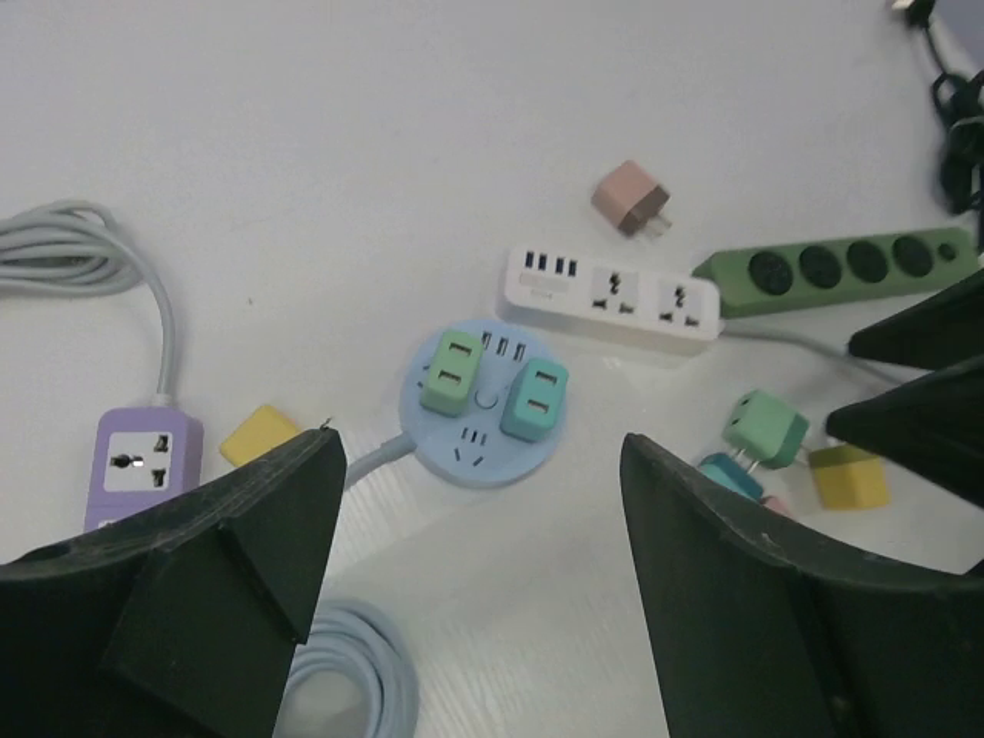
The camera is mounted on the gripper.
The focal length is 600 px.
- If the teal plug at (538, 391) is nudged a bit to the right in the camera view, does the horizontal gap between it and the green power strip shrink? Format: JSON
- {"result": "yes"}
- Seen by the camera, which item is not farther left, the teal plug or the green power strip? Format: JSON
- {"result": "the green power strip"}
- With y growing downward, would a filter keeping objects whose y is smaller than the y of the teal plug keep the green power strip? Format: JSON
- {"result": "yes"}
